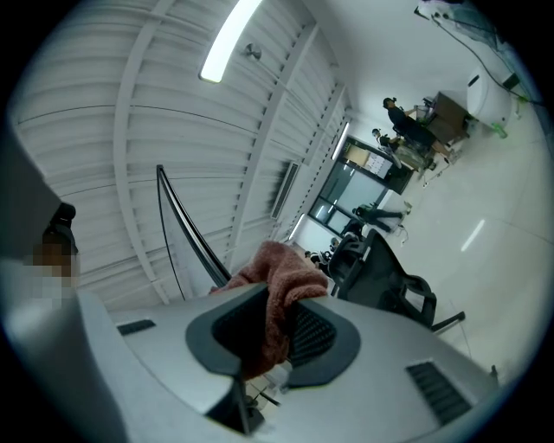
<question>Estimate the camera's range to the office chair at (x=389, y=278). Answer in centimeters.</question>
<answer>58.3</answer>
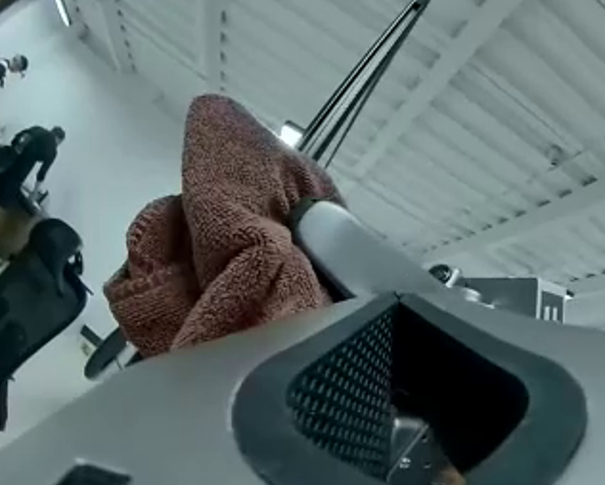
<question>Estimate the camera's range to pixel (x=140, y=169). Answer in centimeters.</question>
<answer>352.0</answer>
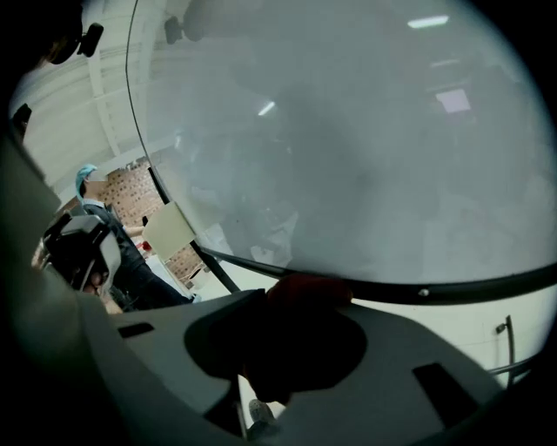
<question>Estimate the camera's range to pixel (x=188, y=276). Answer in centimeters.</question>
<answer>201.1</answer>
